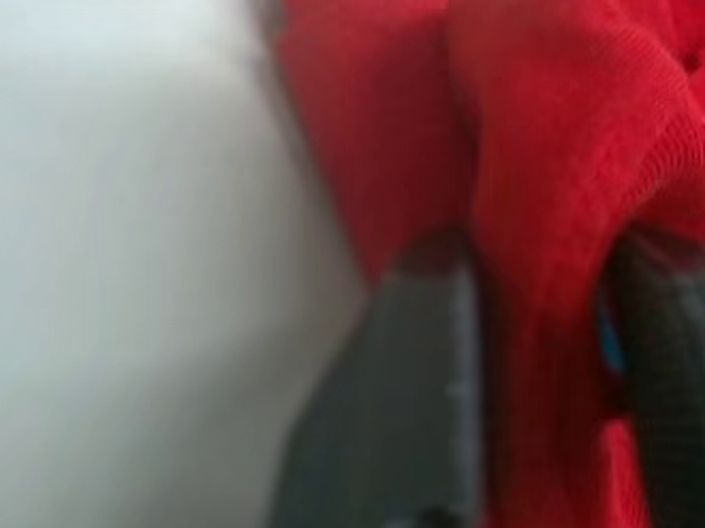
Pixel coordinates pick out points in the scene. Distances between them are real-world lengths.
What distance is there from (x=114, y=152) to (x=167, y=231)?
0.034ft

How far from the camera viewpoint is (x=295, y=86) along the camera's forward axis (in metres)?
0.11

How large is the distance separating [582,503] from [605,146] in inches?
1.46

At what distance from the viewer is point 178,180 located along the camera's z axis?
0.324 ft

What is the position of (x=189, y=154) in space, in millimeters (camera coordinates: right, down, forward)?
(-19, -13, 100)

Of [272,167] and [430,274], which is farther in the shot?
[272,167]

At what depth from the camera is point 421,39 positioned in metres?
0.11

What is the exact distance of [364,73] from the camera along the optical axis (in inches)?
4.22

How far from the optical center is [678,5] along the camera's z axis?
0.16 metres

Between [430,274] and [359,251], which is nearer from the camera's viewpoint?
[430,274]

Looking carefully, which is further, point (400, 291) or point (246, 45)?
point (246, 45)

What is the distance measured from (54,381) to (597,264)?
0.05 m

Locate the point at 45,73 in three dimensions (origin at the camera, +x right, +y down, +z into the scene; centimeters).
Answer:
(-3.3, -2.0, 9.2)

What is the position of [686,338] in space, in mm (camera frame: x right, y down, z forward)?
(28, 6, 68)

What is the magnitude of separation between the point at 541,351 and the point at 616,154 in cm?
2.0

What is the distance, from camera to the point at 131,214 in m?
0.10

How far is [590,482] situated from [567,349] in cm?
1.6

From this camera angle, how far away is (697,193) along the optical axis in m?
0.09

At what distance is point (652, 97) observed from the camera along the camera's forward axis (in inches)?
3.21

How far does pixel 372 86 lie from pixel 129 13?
30 millimetres

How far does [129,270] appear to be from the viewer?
0.09 meters
